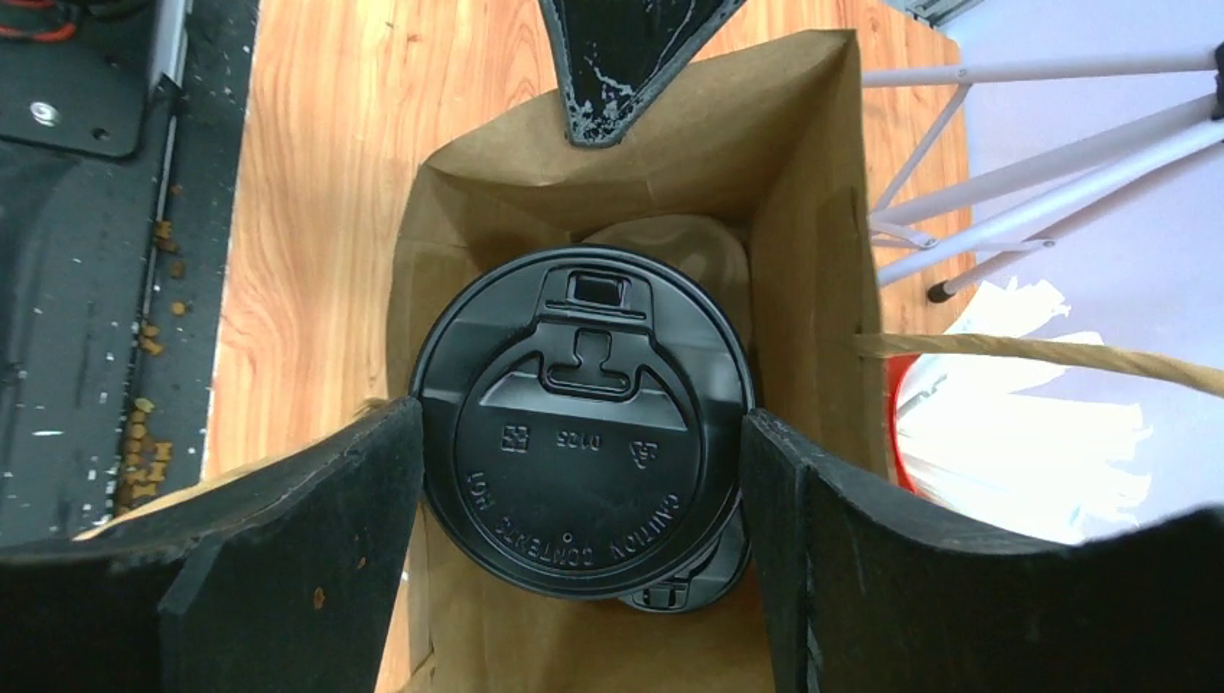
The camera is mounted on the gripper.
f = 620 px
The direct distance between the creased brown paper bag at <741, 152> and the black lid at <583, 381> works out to 8.6 centimeters.
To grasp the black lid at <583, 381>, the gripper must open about 7.6 centimeters.
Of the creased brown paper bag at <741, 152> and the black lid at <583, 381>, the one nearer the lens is the black lid.
